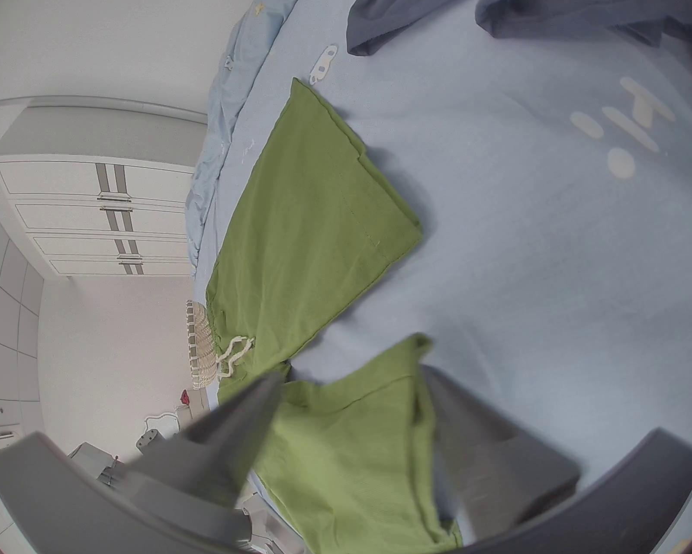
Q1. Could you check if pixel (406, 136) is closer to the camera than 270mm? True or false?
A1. True.

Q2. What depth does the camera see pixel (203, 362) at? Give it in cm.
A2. 50.3cm.

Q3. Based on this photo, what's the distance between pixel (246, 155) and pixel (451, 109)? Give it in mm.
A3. 389mm.

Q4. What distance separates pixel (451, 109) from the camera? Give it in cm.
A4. 8.8cm.

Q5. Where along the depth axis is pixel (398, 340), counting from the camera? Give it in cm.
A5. 12.0cm.

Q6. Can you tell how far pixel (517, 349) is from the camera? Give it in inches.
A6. 2.9in.

